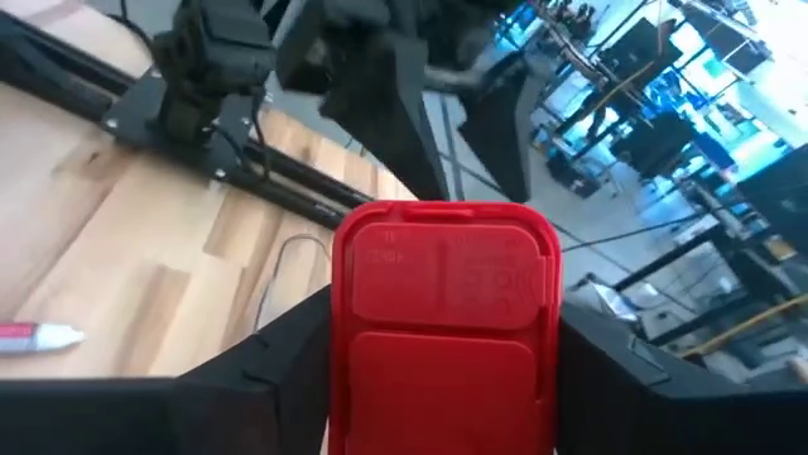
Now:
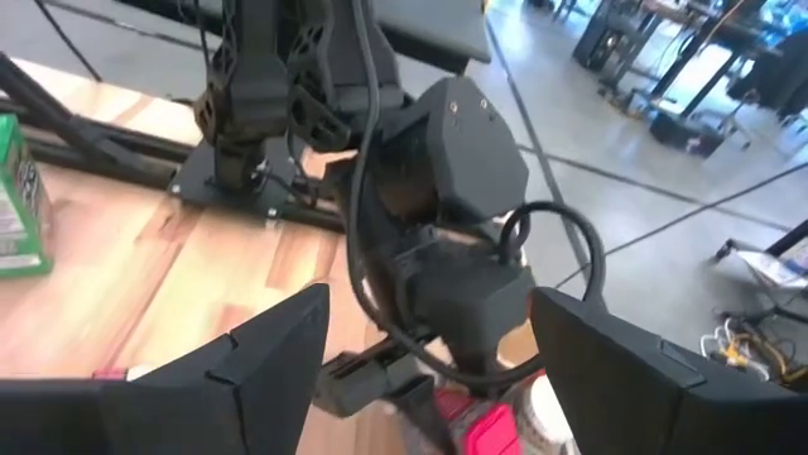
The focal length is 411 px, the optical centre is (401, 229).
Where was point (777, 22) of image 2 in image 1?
[653, 99]
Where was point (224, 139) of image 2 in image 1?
[190, 86]
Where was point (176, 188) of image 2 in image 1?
[112, 123]
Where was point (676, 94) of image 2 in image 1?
[572, 138]
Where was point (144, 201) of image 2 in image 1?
[66, 128]
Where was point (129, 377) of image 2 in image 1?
[42, 337]
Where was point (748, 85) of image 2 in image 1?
[625, 146]
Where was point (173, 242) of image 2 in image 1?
[99, 183]
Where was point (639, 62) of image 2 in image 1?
[550, 102]
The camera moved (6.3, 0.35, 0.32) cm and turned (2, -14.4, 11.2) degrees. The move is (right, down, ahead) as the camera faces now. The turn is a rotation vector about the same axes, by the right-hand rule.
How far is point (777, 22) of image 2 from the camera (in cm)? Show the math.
Same point in image 1: (653, 99)
Lens distortion: small
With the camera's turn undone = (653, 99) rotated by (-2, 14.4, -11.2) degrees = (781, 23)
Shift in x = 781 - 777 = 4 px, too small to triangulate
Estimated depth: about 337.3 cm
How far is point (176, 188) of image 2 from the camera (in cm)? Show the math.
Same point in image 1: (112, 123)
Lens distortion: small
With the camera's turn undone = (112, 123) rotated by (-2, 14.4, -11.2) degrees = (235, 192)
Shift in x = 235 - 176 = 59 px
Pixels from centre = 235 - 401 = -166 px
Depth = (focal length * move right - pixels from centre * move ahead) / shift = (411 * 6.3 - (-166) * 0.32) / 59 = (2589.3 - (-53.12)) / 59 = 2642.42 / 59 = 44.8 cm
